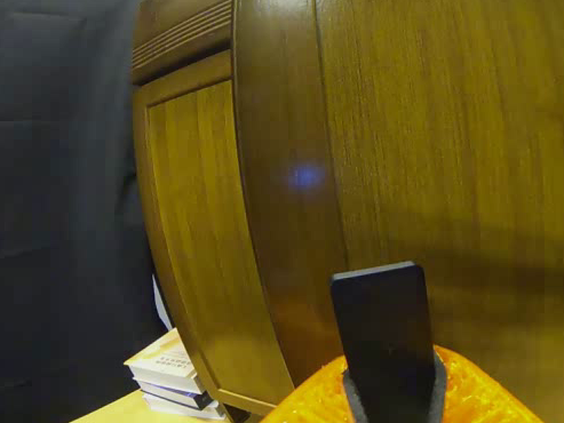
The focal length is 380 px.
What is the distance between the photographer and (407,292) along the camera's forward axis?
10.5 centimetres

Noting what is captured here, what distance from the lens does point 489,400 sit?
81mm

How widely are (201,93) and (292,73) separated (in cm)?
25.6

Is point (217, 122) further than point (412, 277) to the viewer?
Yes

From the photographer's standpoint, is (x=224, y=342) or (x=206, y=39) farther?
(x=224, y=342)

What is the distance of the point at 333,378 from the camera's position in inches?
4.41

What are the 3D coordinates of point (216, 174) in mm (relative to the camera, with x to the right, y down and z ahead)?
(-68, -41, 369)

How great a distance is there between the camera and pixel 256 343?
1.304 feet

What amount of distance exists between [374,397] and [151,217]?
39.0cm

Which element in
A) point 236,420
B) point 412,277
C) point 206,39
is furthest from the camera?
point 236,420

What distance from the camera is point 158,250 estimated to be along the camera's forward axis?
44.7 cm

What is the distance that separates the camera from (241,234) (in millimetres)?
365

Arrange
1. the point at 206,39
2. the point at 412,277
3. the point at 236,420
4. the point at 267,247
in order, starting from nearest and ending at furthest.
the point at 412,277 → the point at 267,247 → the point at 206,39 → the point at 236,420

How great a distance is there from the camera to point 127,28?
1.01 metres

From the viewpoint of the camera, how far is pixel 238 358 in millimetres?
429

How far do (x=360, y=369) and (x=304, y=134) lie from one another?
0.10 m

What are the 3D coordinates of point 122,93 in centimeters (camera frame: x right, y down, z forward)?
(-51.6, -38.4, 100.7)

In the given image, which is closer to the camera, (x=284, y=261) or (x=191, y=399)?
(x=284, y=261)

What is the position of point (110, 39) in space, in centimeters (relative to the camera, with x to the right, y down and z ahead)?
(-60.3, -58.1, 96.9)

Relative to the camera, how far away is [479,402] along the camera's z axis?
8.1 cm

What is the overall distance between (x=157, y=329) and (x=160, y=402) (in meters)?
0.42

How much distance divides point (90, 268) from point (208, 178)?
736 millimetres

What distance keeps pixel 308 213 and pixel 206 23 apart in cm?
31.4
